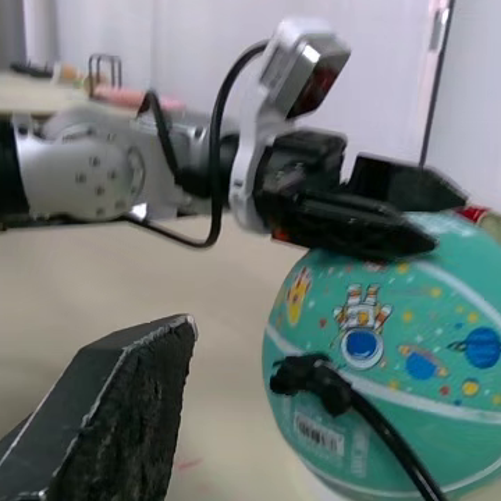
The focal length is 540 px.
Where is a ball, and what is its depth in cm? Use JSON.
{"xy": [441, 336], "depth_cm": 25.4}
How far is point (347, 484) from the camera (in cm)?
28.1
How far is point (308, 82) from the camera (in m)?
0.27
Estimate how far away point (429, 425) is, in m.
0.25
